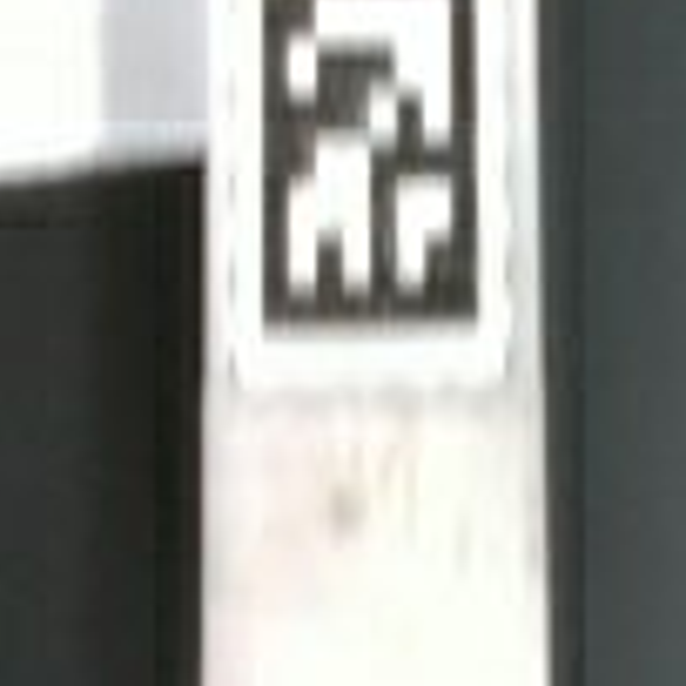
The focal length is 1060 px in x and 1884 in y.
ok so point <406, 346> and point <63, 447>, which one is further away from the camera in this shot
Of point <406, 346> and point <63, 447>, the one farther from the camera is point <63, 447>.

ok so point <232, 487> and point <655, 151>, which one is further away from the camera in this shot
Of point <232, 487> and point <655, 151>, the one farther from the camera is point <655, 151>.

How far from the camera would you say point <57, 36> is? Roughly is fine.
From the lens, point <57, 36> is about 130 millimetres away.

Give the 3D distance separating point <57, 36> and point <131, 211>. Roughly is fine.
Point <57, 36> and point <131, 211> sit about 15 millimetres from each other.

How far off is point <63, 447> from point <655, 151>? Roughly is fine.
In the real scene, point <655, 151> and point <63, 447> are separated by 73 millimetres, point to point.

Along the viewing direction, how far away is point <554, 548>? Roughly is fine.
Point <554, 548> lies at roughly 123 millimetres from the camera.

